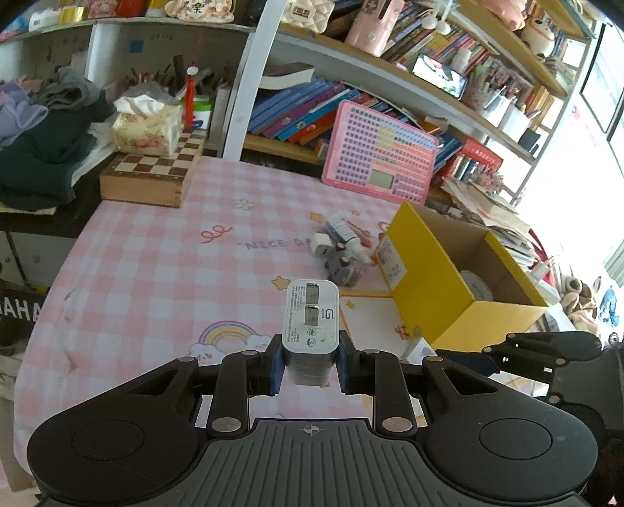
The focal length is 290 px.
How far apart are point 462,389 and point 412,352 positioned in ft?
0.427

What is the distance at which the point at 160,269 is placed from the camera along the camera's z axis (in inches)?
12.90

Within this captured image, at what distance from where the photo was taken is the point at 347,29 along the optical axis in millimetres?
496

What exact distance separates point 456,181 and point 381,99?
1.233ft

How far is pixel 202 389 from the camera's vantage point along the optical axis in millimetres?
87

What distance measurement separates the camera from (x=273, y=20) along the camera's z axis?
16.14 inches

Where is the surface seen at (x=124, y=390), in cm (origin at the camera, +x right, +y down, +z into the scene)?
(-5.4, 3.5, 6.5)

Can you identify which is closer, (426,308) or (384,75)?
(426,308)

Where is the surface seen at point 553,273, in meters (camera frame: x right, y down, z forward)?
(1.396, 0.022, 1.266)

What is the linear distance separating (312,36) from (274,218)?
0.395m

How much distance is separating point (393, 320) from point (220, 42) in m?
0.848

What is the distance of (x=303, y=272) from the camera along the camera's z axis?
414mm

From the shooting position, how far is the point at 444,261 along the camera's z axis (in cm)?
34.5

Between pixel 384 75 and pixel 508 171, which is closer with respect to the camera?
pixel 384 75

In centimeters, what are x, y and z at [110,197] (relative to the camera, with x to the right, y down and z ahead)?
(-32.4, -11.5, 37.7)

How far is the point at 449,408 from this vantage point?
0.062m

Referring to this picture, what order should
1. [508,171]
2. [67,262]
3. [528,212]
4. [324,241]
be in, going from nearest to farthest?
1. [67,262]
2. [324,241]
3. [508,171]
4. [528,212]

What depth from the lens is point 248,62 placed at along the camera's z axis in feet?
1.530

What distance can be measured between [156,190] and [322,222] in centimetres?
29.8

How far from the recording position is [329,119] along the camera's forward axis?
0.669m

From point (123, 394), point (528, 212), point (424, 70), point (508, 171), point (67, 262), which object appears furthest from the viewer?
point (528, 212)

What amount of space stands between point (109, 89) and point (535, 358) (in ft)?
3.117

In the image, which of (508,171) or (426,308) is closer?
(426,308)
